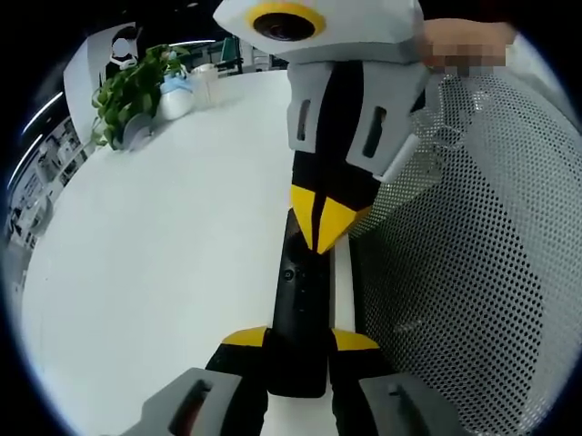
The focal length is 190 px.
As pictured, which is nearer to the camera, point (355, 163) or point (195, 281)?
point (355, 163)

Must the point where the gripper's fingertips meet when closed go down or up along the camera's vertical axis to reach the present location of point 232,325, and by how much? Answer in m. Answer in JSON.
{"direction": "down", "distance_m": 0.021}

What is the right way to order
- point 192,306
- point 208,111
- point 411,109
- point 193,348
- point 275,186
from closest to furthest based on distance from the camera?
point 411,109, point 193,348, point 192,306, point 275,186, point 208,111

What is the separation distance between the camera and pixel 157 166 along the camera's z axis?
0.827 ft

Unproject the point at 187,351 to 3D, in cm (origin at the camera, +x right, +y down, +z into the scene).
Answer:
(-8.9, 9.5, 11.0)

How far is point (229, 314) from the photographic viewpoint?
0.430 ft

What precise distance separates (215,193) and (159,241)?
8.7 cm

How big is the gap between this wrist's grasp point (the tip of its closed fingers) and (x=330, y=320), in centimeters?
2.8

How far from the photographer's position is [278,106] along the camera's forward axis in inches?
14.80

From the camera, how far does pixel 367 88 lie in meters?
0.07

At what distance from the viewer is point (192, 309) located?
0.13m

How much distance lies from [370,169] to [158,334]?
0.660ft

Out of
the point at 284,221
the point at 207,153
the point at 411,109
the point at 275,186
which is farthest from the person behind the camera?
the point at 207,153

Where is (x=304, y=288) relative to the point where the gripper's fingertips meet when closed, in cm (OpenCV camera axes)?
(0.5, -1.1, 0.3)

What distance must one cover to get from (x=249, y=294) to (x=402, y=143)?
14.3 centimetres

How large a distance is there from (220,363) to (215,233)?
131mm

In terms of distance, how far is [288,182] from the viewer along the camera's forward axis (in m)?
0.21

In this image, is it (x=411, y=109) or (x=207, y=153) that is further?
(x=207, y=153)

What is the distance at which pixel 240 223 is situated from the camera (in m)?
0.18

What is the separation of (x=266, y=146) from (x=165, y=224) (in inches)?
7.01

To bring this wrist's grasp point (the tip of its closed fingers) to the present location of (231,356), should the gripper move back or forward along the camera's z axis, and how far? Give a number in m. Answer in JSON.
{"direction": "back", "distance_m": 0.051}

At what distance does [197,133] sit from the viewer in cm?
31.2

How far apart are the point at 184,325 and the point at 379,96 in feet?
0.66

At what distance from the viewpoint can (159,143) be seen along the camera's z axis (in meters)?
0.31

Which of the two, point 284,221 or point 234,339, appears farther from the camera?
point 284,221

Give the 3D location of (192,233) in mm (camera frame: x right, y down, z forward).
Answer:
(-109, 3, 173)

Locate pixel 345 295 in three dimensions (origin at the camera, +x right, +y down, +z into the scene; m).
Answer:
(0.035, 0.050, 0.138)
